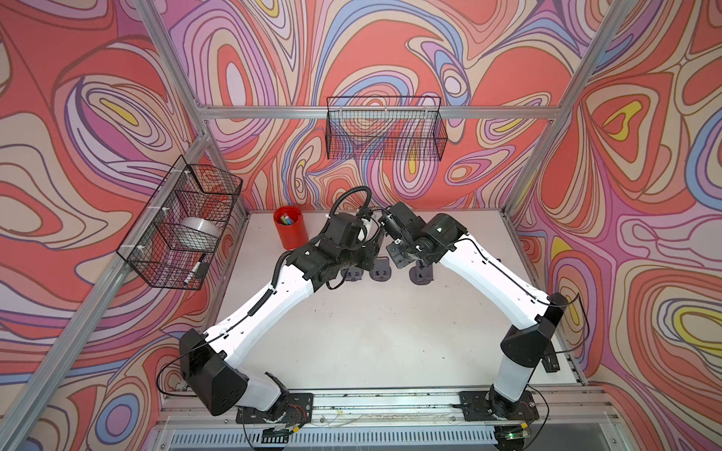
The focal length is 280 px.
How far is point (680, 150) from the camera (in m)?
0.58
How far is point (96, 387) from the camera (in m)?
0.57
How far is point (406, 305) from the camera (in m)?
0.94
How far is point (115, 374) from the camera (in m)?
0.62
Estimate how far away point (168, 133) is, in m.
0.79
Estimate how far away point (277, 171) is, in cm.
111.3
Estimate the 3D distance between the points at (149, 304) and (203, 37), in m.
0.74
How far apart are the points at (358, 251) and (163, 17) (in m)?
0.80
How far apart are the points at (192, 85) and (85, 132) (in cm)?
39.4
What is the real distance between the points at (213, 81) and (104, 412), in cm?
89.6
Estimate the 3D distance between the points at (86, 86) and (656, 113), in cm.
122.5
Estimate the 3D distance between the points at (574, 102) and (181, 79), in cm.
120.3
